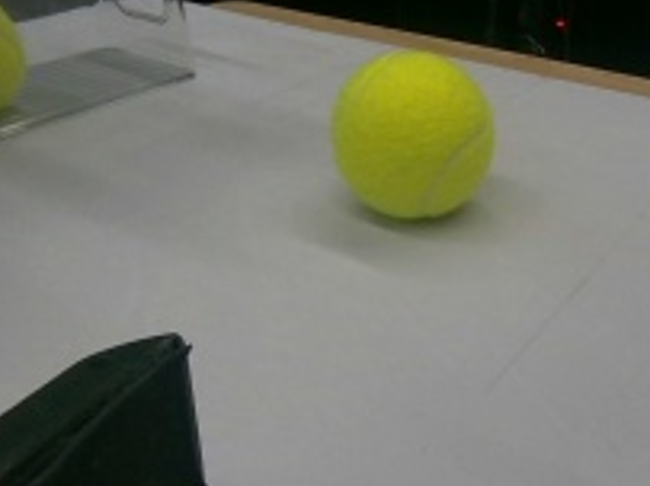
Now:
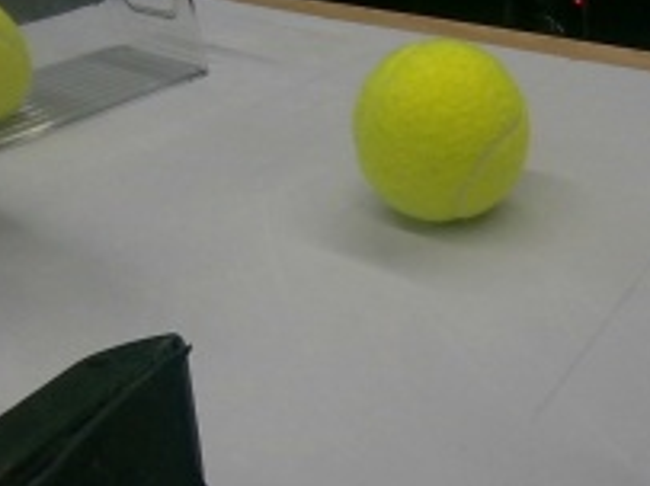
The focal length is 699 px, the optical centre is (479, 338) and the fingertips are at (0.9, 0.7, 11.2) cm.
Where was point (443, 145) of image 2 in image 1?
[413, 146]
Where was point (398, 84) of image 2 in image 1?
[373, 90]
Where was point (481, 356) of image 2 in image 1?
[441, 339]
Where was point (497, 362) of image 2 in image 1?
[455, 345]
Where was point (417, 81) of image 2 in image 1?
[391, 87]
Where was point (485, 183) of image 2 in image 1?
[451, 184]
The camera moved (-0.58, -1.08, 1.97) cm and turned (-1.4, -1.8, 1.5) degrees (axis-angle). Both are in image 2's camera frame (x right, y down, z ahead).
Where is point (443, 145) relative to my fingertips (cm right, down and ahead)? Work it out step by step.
Match in image 1: (413, 146)
Lens distortion: small
With the camera's turn undone = (413, 146) rotated by (1.4, 1.8, -1.5) degrees = (429, 130)
Disparity in y = 130 - 145 = -15 px
Pixels from centre = 130 - 338 = -208 px
Depth = (focal length * move down - pixels from centre * move ahead) / disparity = (699 * (-1.08) - (-208) * 1.97) / (-15) = (-754.92 - (-409.76)) / (-15) = -345.16 / (-15) = 23.0 cm
Right of the camera = (x - centre x) * depth / focal length = (443 - 479) * 23.0 / 699 = -1.2 cm
Down from the camera = (y - centre y) * depth / focal length = (145 - 338) * 23.0 / 699 = -6.4 cm
From the fingertips = (right, down, depth) - fingertips = (-1.2, -6.4, 23.0) - (0.9, 0.7, 11.2) = (-2.1, -7.1, 11.8) cm
Between the fingers? no
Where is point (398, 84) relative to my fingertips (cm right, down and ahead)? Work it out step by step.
Match in image 1: (373, 90)
Lens distortion: small
With the camera's turn undone = (373, 90) rotated by (1.4, 1.8, -1.5) degrees = (388, 74)
Disparity in x = 388 - 398 = -10 px
Pixels from centre = 388 - 479 = -91 px
Depth = (focal length * move right - pixels from centre * move ahead) / disparity = (699 * (-0.58) - (-91) * 1.97) / (-10) = (-405.42 - (-179.27)) / (-10) = -226.15 / (-10) = 22.6 cm
Right of the camera = (x - centre x) * depth / focal length = (398 - 479) * 22.6 / 699 = -2.6 cm
Down from the camera = (y - centre y) * depth / focal length = (84 - 338) * 22.6 / 699 = -8.2 cm
From the fingertips = (right, down, depth) - fingertips = (-2.6, -8.2, 22.6) - (0.9, 0.7, 11.2) = (-3.5, -8.9, 11.4) cm
Between the fingers? no
